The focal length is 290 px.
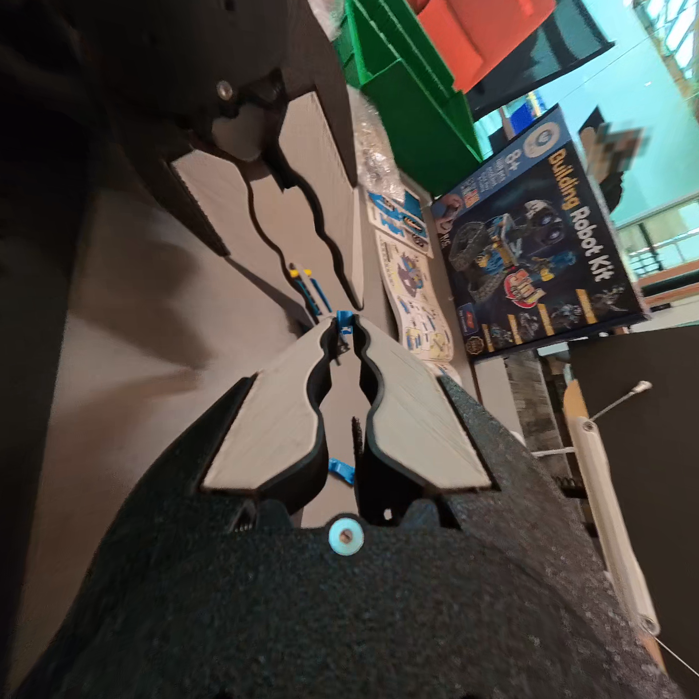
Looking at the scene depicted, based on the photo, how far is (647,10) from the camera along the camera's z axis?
328.7cm

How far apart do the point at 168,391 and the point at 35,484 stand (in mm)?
66

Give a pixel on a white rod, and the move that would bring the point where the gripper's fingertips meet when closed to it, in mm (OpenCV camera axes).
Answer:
(605,529), offset (289, 219, 178)

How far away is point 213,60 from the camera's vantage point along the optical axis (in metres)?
0.109

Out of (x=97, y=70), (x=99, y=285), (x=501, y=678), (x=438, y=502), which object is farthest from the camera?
(x=99, y=285)

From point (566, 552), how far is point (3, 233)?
230 millimetres

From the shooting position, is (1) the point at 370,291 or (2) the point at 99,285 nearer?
(2) the point at 99,285

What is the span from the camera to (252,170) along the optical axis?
163mm

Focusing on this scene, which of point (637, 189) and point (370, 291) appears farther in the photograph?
point (637, 189)

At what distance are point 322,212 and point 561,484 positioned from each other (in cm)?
197.3

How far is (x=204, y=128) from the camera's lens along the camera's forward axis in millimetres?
120

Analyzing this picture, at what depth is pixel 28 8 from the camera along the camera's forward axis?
13.7 centimetres

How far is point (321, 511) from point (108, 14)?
0.278 metres

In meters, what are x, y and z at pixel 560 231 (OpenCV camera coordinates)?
(0.290, -0.162, 0.403)

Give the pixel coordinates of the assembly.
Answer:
[306, 289]

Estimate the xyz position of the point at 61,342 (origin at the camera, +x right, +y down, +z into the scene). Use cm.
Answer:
(-14.5, -0.4, 14.7)

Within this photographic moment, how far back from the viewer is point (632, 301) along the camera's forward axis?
34.3cm

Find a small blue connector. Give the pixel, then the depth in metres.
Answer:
(344, 326), 0.142 metres

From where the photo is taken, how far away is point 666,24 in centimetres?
318.3

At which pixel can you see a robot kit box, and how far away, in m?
(541, 242), 0.421 m

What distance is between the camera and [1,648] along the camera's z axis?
0.109m
